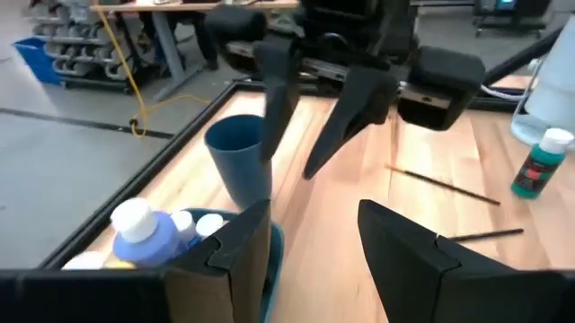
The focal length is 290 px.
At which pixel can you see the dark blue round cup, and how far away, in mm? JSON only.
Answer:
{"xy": [240, 163], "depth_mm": 350}

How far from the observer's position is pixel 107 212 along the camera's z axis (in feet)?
1.407

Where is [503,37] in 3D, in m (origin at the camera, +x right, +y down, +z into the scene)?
(2.322, -1.380, 3.127)

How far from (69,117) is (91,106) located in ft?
0.685

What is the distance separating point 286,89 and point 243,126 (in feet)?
0.708

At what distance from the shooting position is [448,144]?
51.3 cm

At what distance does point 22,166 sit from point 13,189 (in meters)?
0.254

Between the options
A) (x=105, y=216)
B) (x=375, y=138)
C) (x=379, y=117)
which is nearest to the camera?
(x=379, y=117)

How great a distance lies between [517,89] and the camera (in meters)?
0.606

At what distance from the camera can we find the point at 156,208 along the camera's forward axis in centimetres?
44.9

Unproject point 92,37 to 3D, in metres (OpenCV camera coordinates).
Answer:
(-1.676, -1.076, 2.438)

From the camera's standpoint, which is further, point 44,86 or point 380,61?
point 44,86

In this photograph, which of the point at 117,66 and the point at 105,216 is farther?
the point at 117,66

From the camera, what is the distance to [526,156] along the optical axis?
47.3 centimetres

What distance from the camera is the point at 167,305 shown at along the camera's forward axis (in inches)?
1.42

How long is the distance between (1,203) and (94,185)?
53.8 centimetres

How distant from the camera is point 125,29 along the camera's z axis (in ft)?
8.462

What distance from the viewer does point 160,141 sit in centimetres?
211.5
